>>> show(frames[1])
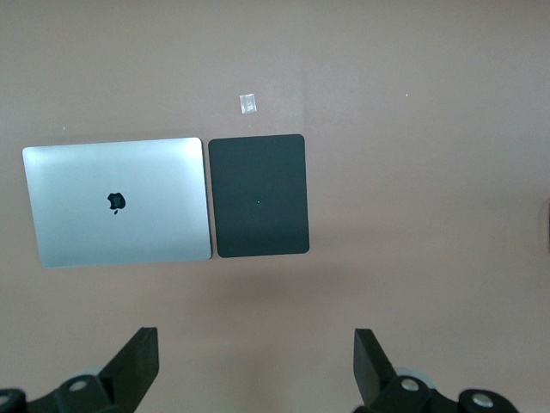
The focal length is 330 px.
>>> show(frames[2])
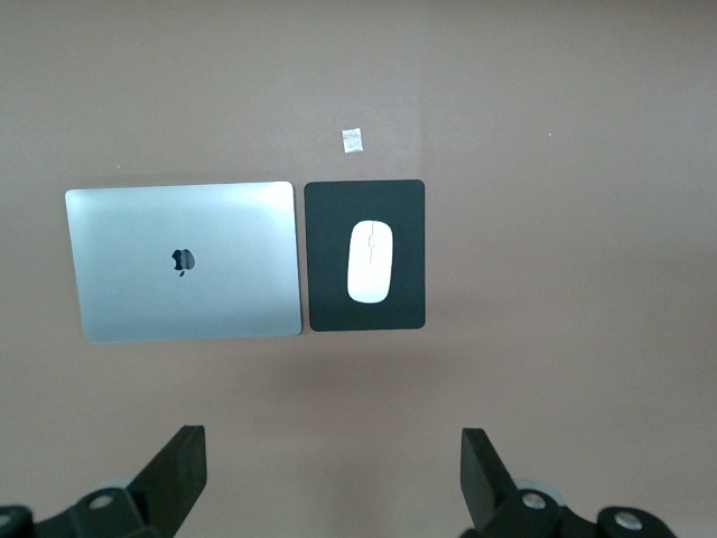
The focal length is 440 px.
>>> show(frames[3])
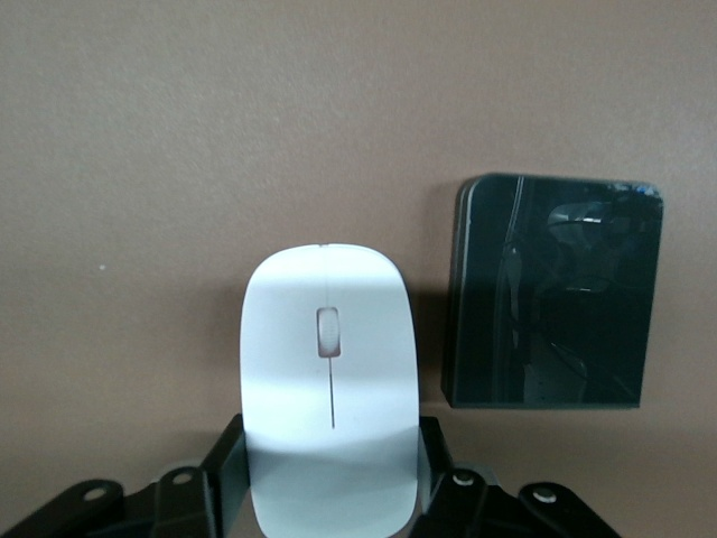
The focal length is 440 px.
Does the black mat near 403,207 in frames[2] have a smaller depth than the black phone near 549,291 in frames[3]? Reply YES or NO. NO
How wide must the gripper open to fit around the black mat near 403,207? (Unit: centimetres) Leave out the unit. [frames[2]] 16.0
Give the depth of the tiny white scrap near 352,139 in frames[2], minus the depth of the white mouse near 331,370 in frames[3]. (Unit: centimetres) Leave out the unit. 43.5
